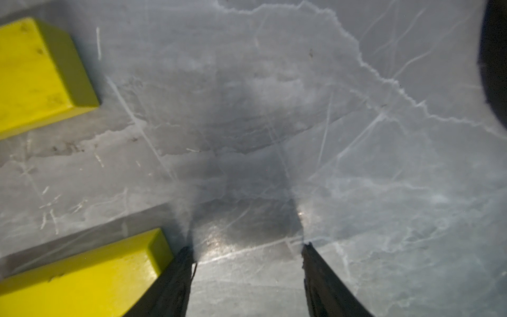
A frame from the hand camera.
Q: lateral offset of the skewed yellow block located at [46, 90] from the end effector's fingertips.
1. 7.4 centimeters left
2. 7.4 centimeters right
1. 7.4 centimeters left
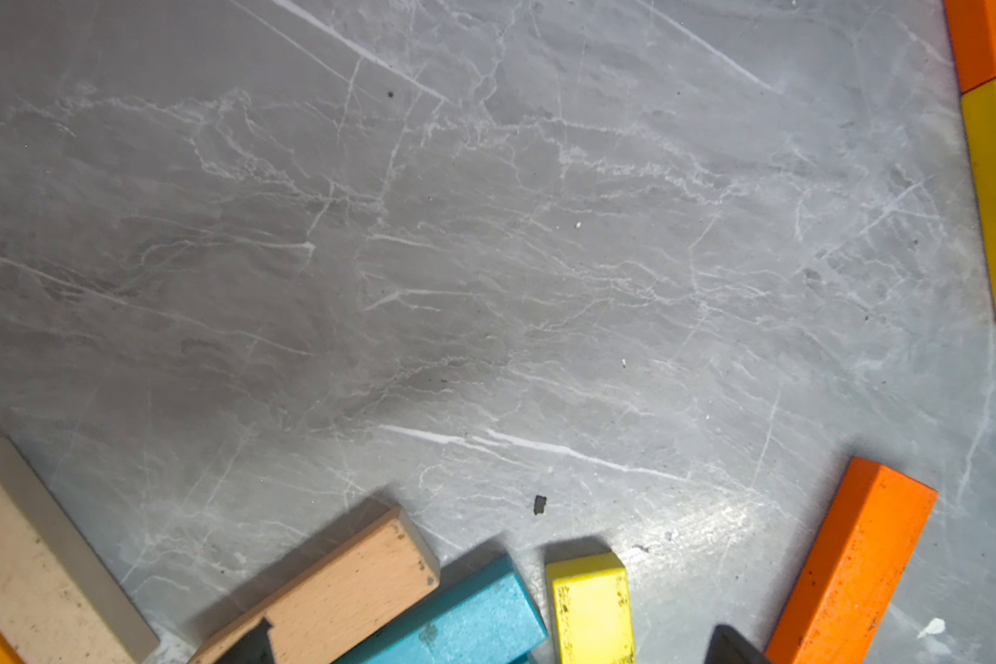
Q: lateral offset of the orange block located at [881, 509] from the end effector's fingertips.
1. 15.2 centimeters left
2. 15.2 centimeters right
2. 15.2 centimeters right
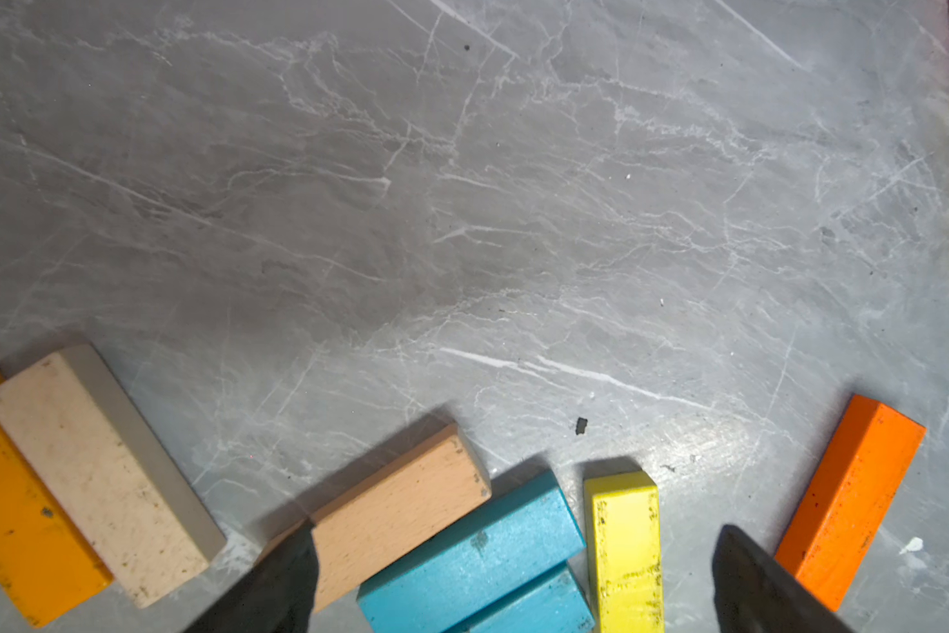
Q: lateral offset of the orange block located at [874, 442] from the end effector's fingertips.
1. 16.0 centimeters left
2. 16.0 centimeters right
2. 16.0 centimeters right
